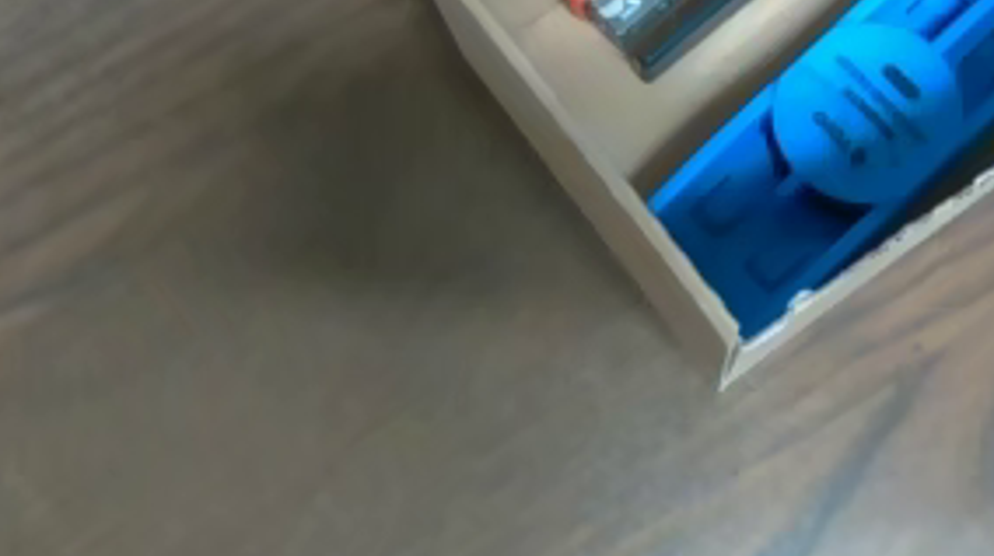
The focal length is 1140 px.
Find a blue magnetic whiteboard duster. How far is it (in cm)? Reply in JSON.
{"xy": [799, 183], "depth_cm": 32.2}
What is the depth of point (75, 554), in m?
0.350
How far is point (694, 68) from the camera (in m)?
0.354
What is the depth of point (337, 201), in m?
0.361
